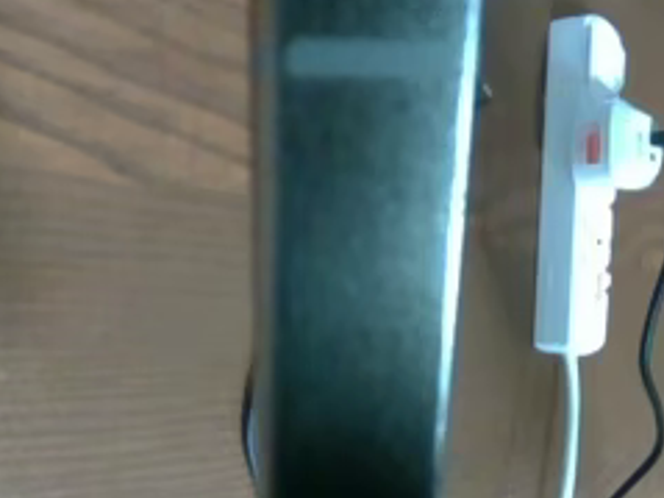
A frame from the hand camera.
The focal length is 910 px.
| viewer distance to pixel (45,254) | 11.9 in |
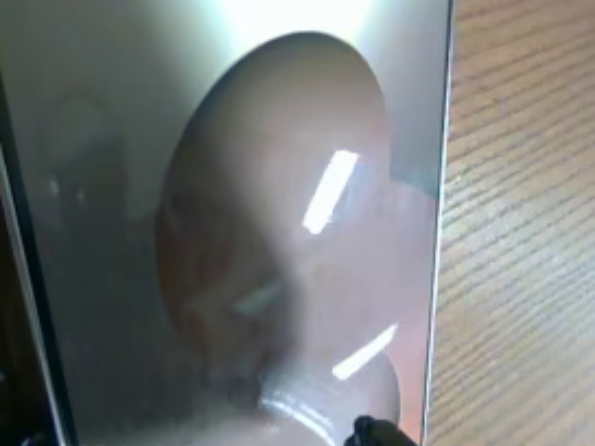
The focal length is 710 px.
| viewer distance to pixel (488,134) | 6.0 in |
